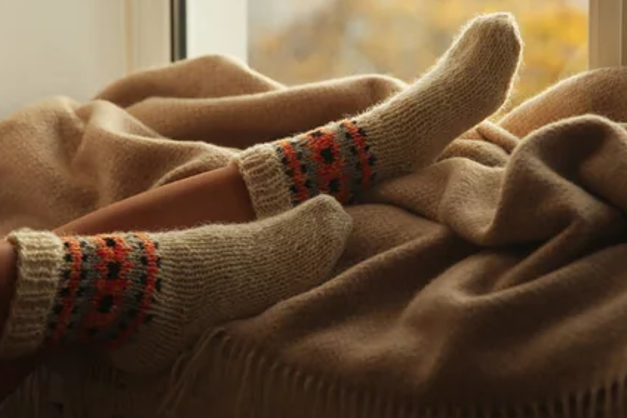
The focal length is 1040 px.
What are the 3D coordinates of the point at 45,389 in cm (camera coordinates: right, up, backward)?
(-24, -16, -91)

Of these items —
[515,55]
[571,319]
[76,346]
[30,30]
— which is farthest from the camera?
[30,30]

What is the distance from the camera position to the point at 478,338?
2.30ft

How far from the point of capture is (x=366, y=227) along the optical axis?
36.8 inches

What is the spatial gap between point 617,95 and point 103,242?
1.68ft

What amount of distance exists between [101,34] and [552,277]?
964 mm

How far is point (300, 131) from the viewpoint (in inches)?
44.7

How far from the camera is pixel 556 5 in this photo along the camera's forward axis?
1230mm

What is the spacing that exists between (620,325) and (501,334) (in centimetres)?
8

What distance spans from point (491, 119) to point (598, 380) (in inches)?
24.7

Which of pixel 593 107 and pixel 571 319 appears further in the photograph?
pixel 593 107

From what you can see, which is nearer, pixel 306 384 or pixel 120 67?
pixel 306 384

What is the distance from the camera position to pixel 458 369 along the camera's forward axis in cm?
69

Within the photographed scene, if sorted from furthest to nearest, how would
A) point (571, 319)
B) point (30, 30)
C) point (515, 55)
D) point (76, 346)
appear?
1. point (30, 30)
2. point (515, 55)
3. point (76, 346)
4. point (571, 319)

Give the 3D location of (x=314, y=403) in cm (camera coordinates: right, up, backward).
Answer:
(0, -14, -75)

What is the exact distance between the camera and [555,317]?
710mm

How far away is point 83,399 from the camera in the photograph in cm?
89

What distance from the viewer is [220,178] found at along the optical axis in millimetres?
979

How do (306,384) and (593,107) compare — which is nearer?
(306,384)

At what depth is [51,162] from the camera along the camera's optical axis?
3.93 ft

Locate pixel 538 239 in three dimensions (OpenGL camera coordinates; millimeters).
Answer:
(171, -23, -787)

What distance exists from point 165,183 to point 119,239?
0.76 ft

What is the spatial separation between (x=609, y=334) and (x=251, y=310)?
0.30 m
